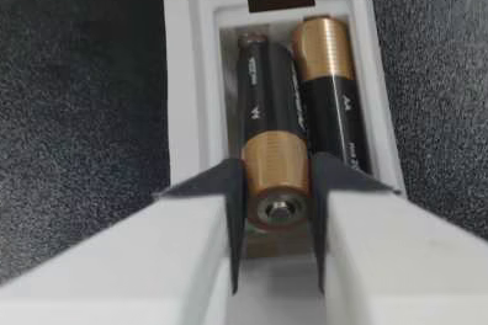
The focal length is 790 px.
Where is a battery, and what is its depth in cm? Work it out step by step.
Location: (271, 111)
Edge pixels: (241, 133), (305, 128)
Size in pixels = sqrt((305 - 241)**2 + (133 - 128)**2) = 64 px
Real size ~ 1.2 cm
Distance from the camera = focal length * real size / size in pixels = 790 * 1.2 / 64 = 14.8 cm
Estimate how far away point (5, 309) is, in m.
0.07
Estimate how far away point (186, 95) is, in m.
0.20
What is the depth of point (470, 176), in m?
0.19
